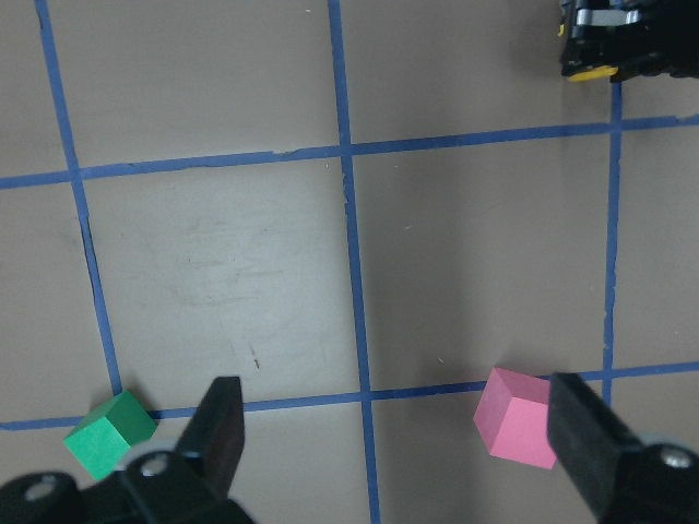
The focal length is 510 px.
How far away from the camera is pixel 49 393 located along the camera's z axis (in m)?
0.49

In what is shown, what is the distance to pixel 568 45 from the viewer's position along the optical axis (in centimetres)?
33.3

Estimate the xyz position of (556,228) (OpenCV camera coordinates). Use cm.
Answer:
(18.1, -2.9, 46.6)

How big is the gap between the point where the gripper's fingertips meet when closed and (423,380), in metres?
0.35

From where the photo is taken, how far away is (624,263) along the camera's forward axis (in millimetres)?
475

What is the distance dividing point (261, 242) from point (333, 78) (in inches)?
6.18

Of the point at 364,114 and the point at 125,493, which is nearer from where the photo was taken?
the point at 125,493

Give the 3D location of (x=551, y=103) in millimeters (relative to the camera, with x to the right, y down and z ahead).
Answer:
(167, -137, 442)

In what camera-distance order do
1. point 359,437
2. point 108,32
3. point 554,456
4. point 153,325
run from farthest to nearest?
point 359,437 > point 153,325 > point 554,456 > point 108,32

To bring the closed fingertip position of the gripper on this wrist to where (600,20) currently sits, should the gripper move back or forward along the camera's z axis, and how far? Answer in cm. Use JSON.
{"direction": "forward", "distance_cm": 15.9}

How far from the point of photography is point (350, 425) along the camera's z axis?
0.51 metres

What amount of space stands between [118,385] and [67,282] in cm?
11.0

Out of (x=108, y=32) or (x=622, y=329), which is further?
(x=622, y=329)

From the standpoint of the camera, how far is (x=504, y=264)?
0.47 metres

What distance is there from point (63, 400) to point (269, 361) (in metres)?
0.20

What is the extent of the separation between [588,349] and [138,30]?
0.49 meters

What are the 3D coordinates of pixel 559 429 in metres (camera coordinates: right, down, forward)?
(0.054, 0.045, 0.136)

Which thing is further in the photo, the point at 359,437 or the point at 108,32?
the point at 359,437

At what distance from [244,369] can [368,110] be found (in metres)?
0.27

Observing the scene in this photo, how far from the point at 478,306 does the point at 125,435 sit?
13.48 inches

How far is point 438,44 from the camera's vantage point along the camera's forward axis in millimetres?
429

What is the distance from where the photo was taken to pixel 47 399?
0.49 meters

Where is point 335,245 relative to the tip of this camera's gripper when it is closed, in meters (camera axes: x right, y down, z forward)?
(-0.032, -0.053, 0.305)

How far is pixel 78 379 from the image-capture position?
1.600 ft

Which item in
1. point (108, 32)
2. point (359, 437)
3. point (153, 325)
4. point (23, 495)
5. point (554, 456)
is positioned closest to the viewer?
point (23, 495)

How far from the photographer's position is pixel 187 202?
1.485ft

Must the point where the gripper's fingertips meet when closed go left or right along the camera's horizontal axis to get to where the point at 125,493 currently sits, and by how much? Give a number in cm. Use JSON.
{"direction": "left", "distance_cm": 5.4}
